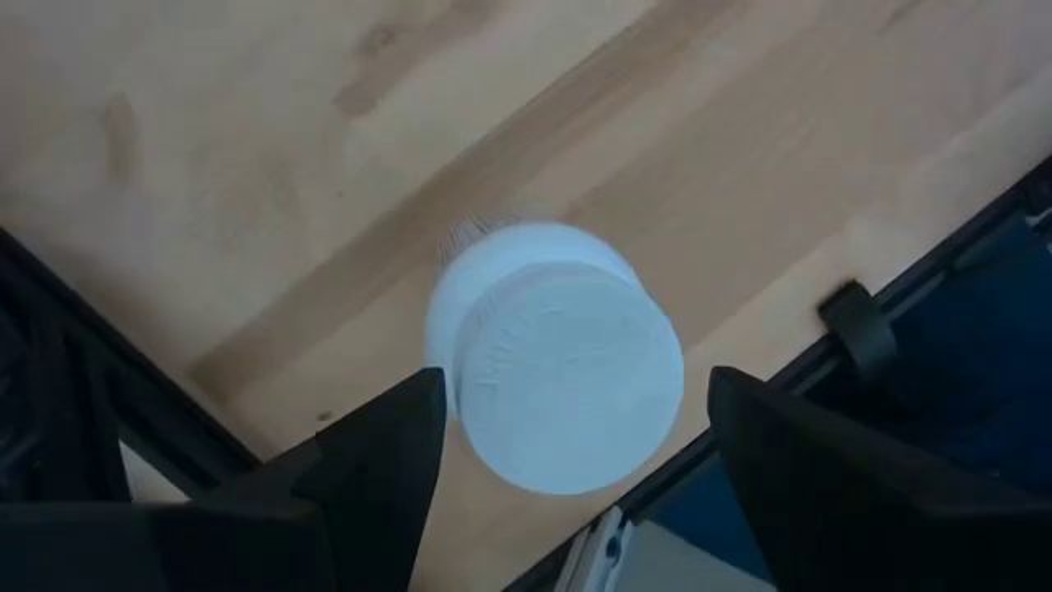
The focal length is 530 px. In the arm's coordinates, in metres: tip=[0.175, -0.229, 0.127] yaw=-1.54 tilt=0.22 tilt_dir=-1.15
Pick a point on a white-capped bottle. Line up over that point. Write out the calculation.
White-capped bottle: at (559, 379)
Going straight down, the gripper lands at: (578, 391)
Gap right in the picture ≈ -0.004 m
Gap up in the picture ≈ 0.003 m
Picture right, in the arm's axes = (cos(yaw), sin(yaw)) = (cos(-1.54), sin(-1.54)) = (0.031, -1.000)
Picture up, in the arm's axes = (-sin(yaw), cos(yaw)) = (1.000, 0.031)
Move = gap right × picture right + gap up × picture up = -0.004 × (0.031, -1.000) + 0.003 × (1.000, 0.031) = (0.003, 0.004) m
Goal = tip + move = (0.175, -0.229) + (0.003, 0.004) = (0.178, -0.225) m
Distance to move = √(0.003² + 0.004²) = 0.005 m
Lined up to begin with (within 0.02 m)? 0.005 < 0.02, so yes
